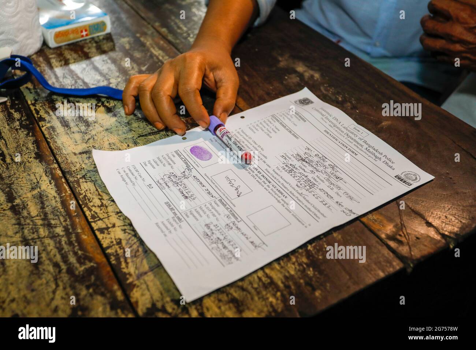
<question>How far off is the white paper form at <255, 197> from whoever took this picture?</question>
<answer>It's 22.5 inches away.</answer>
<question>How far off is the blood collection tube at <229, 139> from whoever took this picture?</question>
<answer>It's 24.6 inches away.</answer>
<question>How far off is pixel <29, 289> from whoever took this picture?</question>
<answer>It's 19.7 inches away.</answer>
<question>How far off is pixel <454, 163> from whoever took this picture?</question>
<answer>It's 24.9 inches away.</answer>
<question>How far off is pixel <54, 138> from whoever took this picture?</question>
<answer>It's 25.1 inches away.</answer>
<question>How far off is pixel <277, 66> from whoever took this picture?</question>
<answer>It's 30.5 inches away.</answer>
